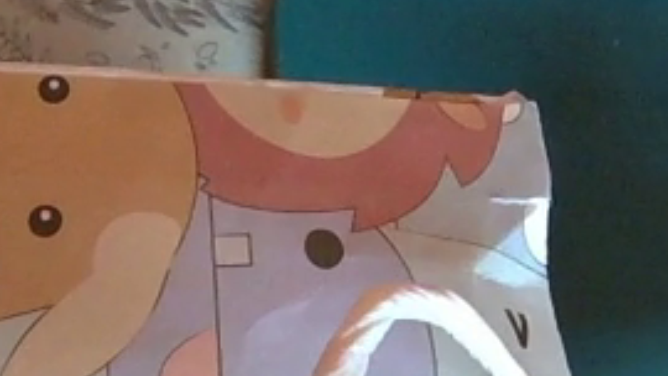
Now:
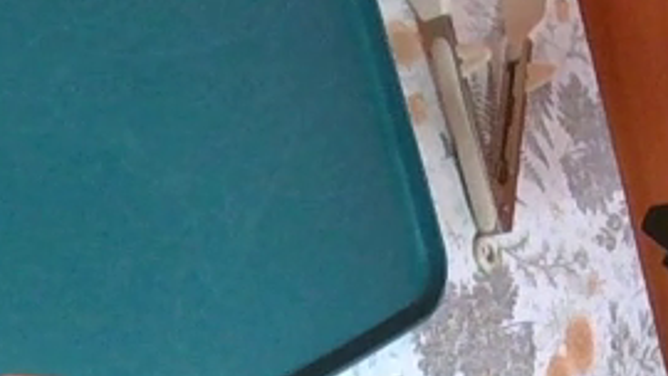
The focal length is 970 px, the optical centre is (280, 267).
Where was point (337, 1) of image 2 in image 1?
out of view
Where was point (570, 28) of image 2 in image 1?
out of view
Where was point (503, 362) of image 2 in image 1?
out of view
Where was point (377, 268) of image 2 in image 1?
out of view
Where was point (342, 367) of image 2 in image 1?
out of view
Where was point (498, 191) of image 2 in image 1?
out of view
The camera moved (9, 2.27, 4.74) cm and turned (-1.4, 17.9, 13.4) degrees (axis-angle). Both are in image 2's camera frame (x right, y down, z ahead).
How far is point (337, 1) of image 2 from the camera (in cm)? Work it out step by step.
In image 1: out of view, so can't triangulate
Depth by eye ≈ 52.6 cm
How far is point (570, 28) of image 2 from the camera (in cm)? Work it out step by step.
In image 1: out of view, so can't triangulate
Depth by eye ≈ 72.8 cm
